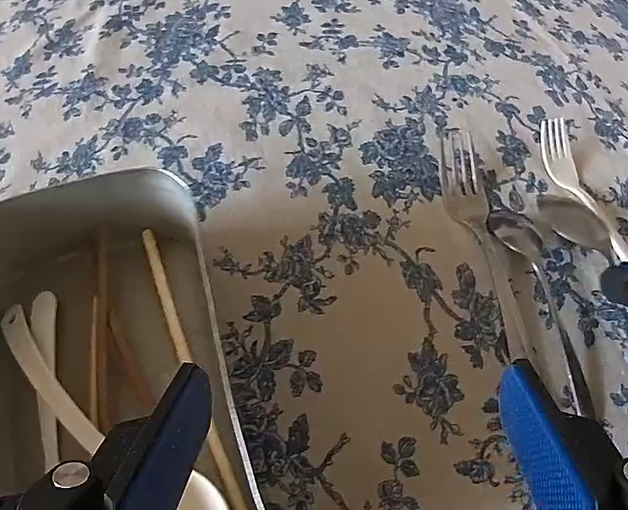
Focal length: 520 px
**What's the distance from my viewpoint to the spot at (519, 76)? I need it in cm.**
36.9 centimeters

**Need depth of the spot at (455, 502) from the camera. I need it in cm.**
20.6 centimeters

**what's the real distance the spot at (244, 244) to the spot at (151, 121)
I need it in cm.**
11.9 centimeters

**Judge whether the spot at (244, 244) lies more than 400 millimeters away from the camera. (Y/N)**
N

